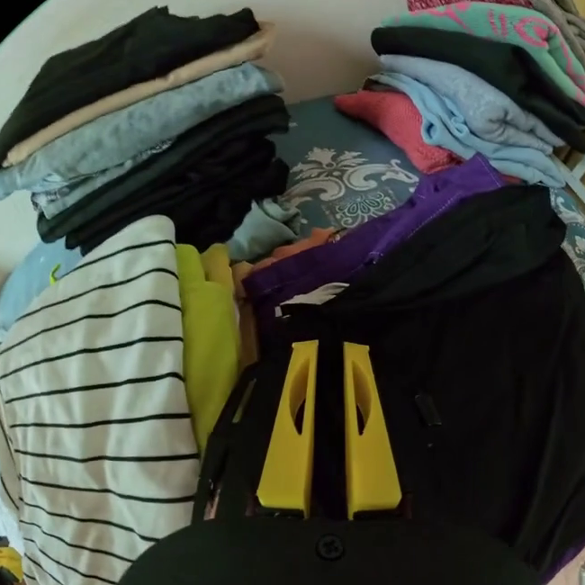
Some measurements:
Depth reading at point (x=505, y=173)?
42.1 centimeters.

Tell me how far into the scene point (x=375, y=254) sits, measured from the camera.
33.5 centimeters.

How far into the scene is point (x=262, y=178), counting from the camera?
47.4 centimeters.

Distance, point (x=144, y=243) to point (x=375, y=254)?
27.4 centimeters.

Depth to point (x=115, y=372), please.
16.7 centimeters.

